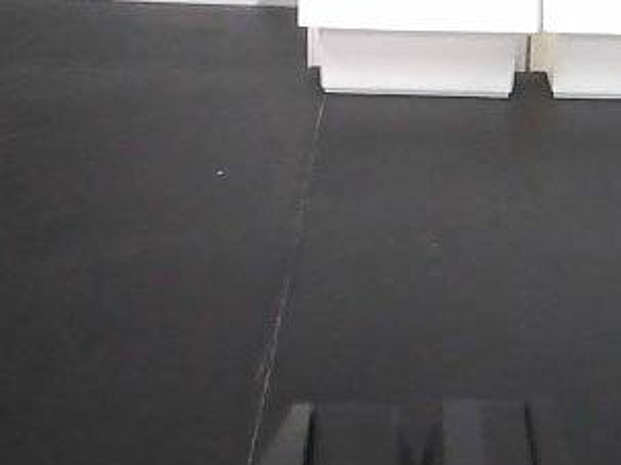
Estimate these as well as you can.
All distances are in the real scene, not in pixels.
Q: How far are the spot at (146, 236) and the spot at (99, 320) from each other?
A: about 0.073 m
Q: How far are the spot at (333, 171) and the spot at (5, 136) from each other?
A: about 0.194 m
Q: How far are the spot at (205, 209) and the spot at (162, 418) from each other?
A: about 0.166 m
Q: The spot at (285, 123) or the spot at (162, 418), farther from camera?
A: the spot at (285, 123)
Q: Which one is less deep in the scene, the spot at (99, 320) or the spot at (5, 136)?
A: the spot at (99, 320)
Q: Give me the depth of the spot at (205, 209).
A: about 0.524 m
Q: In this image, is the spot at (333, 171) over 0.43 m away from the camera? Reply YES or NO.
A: YES
